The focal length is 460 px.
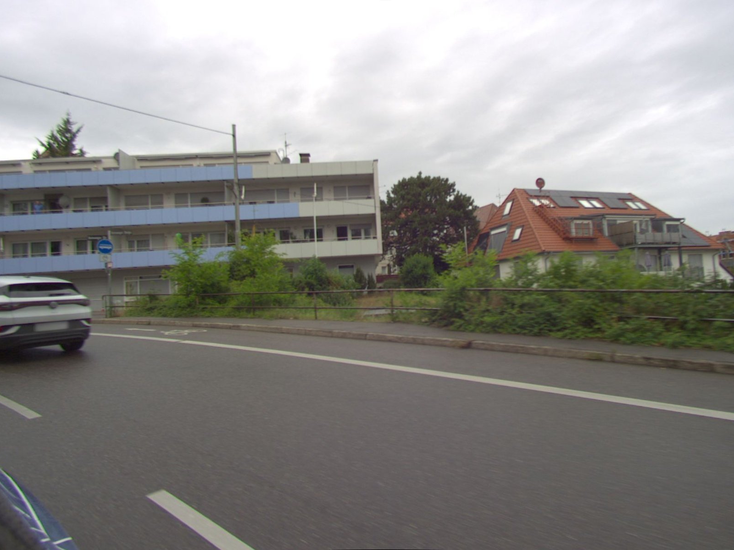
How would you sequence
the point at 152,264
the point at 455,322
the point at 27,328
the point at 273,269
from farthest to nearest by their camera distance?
the point at 152,264
the point at 273,269
the point at 455,322
the point at 27,328

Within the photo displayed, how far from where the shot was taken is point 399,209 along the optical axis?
47.0 m

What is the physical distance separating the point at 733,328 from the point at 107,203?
3616cm

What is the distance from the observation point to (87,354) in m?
9.56

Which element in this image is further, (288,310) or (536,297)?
(288,310)

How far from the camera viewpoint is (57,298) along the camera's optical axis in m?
8.38

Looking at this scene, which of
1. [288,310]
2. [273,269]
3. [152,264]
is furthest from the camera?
[152,264]

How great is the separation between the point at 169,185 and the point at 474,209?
29953 mm

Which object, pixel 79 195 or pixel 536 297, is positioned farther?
pixel 79 195

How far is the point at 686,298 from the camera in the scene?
7642 millimetres

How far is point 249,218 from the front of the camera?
31.7 meters

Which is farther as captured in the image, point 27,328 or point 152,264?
point 152,264

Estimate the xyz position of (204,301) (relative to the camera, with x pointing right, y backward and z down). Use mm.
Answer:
(-6193, -17874, 1003)

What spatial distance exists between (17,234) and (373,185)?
79.8 feet

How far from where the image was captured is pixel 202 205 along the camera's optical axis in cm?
3291

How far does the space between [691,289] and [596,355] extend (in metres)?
3.14

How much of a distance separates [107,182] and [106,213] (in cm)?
283

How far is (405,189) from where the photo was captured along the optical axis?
160 feet

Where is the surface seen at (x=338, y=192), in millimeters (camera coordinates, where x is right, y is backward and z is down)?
(-2021, -33537, -5868)

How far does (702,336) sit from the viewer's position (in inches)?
280

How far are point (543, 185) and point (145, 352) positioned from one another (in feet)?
130

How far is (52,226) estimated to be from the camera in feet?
103

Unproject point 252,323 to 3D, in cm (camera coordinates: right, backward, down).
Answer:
(-329, -1335, 136)
